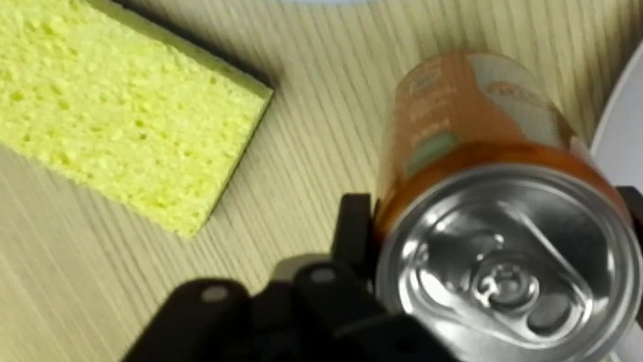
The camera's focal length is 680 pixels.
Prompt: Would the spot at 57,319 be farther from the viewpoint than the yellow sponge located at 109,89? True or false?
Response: true

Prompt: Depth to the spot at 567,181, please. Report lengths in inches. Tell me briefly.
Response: In camera coordinates, the spot at 567,181 has a depth of 5.2 inches.

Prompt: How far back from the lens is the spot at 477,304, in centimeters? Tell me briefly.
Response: The depth of the spot at 477,304 is 13.9 centimeters.

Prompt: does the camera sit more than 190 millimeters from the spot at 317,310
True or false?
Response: false

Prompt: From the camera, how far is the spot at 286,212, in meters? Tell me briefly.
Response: Along the camera's viewing axis, the spot at 286,212 is 0.285 meters out.

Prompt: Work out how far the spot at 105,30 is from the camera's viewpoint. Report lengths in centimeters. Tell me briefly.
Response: Measured from the camera, the spot at 105,30 is 24.2 centimeters away.

